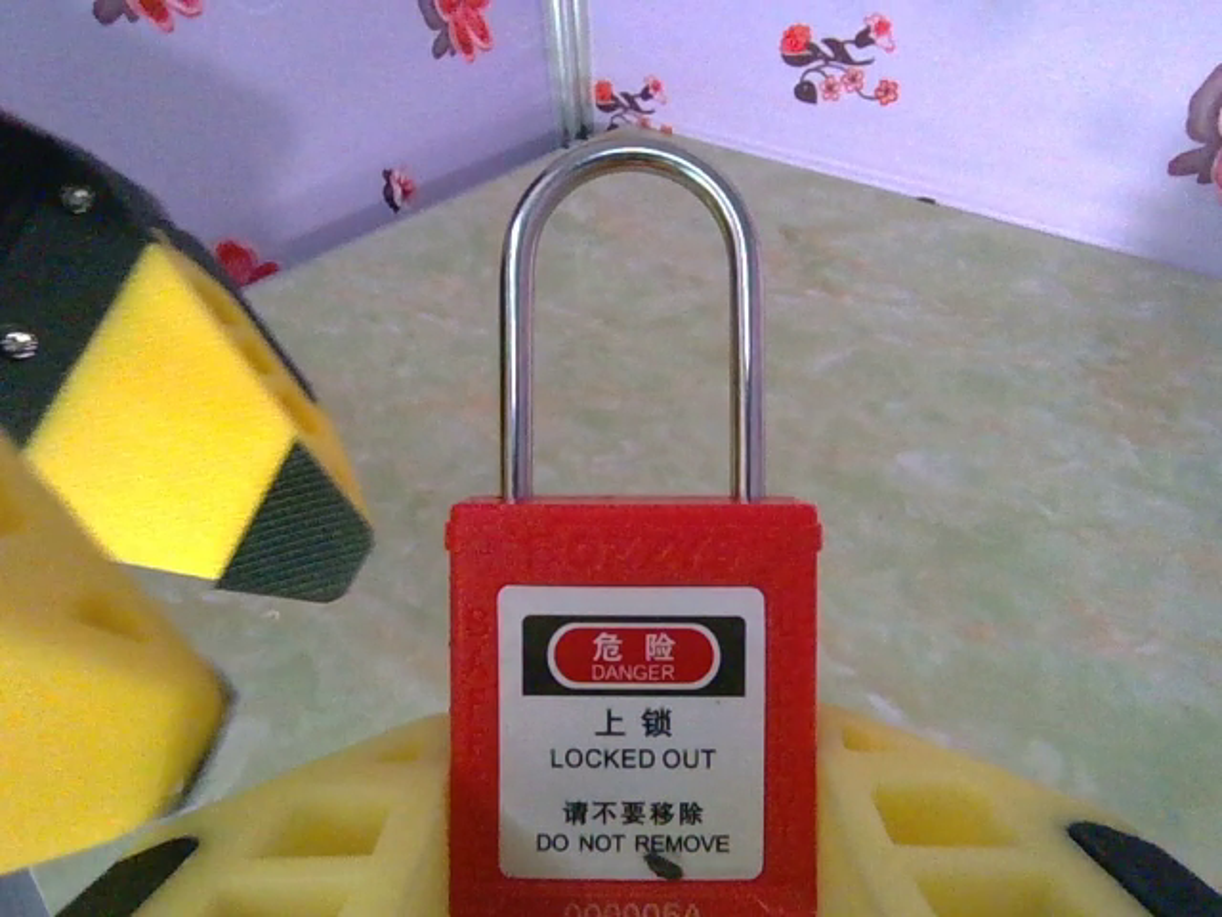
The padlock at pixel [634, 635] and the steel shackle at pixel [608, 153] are 2.2 in apart.
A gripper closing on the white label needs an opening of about 1.0 in.
